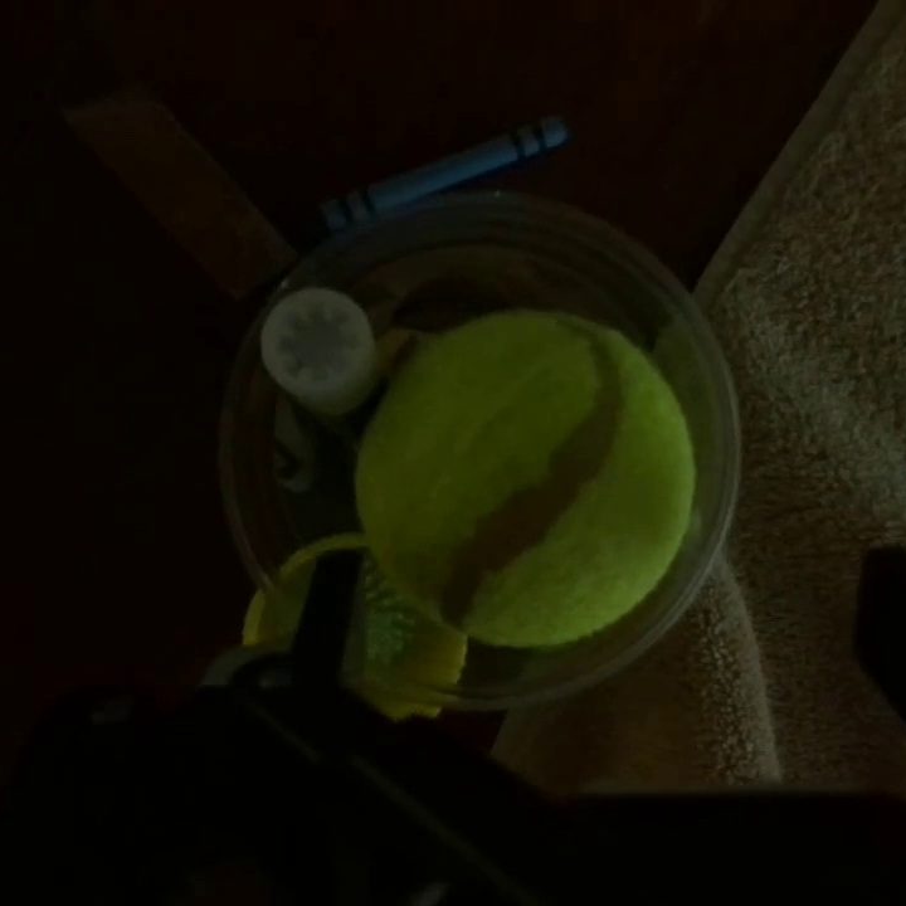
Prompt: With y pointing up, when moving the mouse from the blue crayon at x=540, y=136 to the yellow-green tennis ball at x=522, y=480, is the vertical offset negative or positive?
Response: negative

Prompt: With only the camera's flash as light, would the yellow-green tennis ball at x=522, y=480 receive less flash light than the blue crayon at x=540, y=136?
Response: no

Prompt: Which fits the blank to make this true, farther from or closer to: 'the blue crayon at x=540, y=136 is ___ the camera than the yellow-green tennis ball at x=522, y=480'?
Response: farther from

